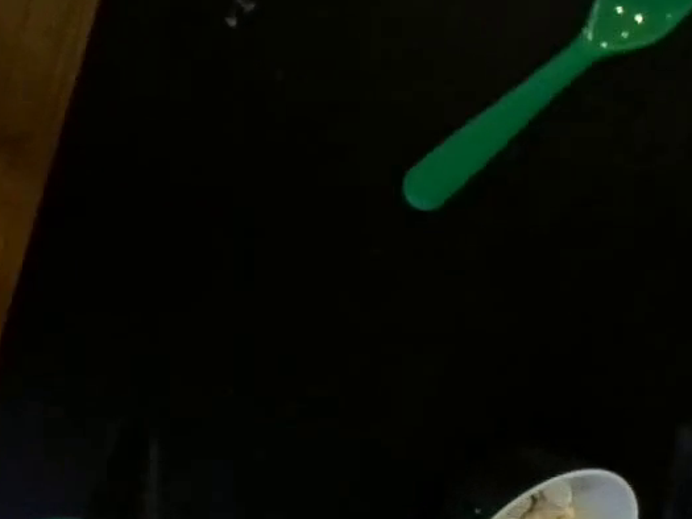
Input: Compute the depth of the surface at (687, 181) in camera coordinates. [metres]
Output: Maybe 0.452 meters.
Input: Give me the direct distance from the surface at (558, 200) to the spoon at (510, 128). [metres]
Output: It's about 0.040 meters.
Input: I want to know how far the surface at (211, 30) is from the camera. [metres]
Output: Looks like 0.500 meters.
Input: Guess how far the spoon at (510, 128) is from the lens. [metres]
Output: About 0.470 meters from the camera.
Input: If I'm looking through this camera, how far away is the surface at (629, 207) in metres?
Output: Estimated at 0.462 meters.
